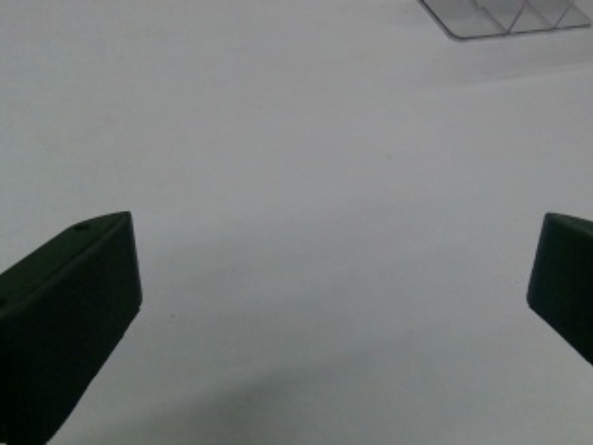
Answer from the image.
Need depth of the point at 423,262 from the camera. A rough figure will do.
Approx. 7in
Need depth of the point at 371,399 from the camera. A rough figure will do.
Approx. 5in
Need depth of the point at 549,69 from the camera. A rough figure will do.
Approx. 10in
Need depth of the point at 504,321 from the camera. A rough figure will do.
Approx. 6in
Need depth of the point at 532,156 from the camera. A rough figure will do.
Approx. 8in
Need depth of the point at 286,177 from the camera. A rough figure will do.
Approx. 7in
